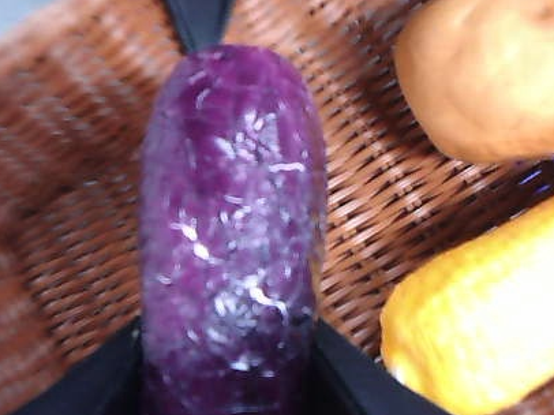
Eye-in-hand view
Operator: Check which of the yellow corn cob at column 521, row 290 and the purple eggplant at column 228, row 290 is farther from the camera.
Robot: The yellow corn cob
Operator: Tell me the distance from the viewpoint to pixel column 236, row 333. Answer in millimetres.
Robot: Around 93 millimetres
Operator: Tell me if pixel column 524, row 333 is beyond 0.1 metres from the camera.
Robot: Yes
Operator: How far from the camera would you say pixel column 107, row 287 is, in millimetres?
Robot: Around 226 millimetres
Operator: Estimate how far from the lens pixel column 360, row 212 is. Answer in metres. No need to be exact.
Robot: Around 0.23 metres
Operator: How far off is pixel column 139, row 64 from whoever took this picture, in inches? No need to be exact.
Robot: Around 8 inches
